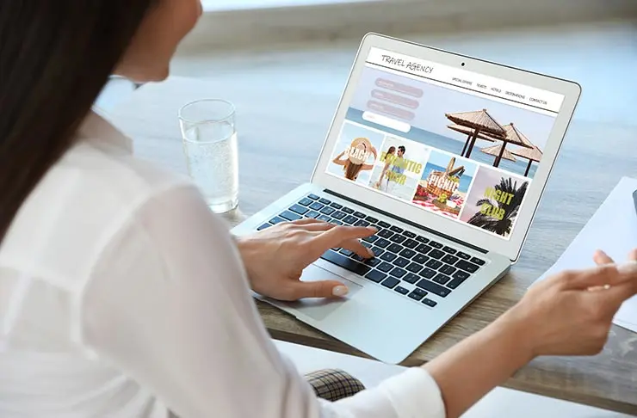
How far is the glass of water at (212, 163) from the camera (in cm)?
121.3
